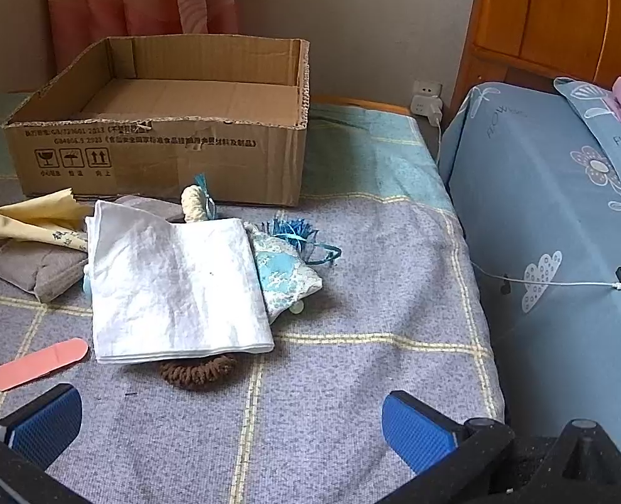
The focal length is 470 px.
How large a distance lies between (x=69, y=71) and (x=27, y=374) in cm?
33.1

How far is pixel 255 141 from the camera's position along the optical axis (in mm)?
341

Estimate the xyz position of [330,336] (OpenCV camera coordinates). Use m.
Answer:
(0.013, 0.053, 0.296)

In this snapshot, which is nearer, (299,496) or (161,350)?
(299,496)

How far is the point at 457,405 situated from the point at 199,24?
0.794 m

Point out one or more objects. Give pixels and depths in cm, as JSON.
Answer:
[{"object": "white folded cloth", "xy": [174, 286], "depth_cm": 26.8}, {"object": "blue patterned pouch", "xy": [287, 273], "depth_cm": 30.0}, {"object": "open cardboard box", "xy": [162, 148], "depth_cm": 34.1}, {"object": "grey folded cloth", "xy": [39, 270], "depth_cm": 28.7}, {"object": "yellow cloth", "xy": [30, 223], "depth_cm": 30.8}, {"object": "brown scrunchie", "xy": [199, 371], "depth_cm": 24.9}]

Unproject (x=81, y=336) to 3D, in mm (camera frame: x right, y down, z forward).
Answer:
(-145, 54, 270)

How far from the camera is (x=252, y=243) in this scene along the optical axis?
31.7cm

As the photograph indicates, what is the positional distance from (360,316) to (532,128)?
774 mm

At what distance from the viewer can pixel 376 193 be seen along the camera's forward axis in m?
0.415

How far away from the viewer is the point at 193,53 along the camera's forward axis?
1.706ft

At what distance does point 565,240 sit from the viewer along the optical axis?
669 mm

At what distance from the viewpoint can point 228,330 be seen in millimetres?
265

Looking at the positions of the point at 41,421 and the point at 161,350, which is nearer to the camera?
the point at 41,421

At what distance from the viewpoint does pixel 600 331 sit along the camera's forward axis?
21.80 inches

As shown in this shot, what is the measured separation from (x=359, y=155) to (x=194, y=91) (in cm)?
21.1

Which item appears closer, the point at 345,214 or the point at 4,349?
the point at 4,349

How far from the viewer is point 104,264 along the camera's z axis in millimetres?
253
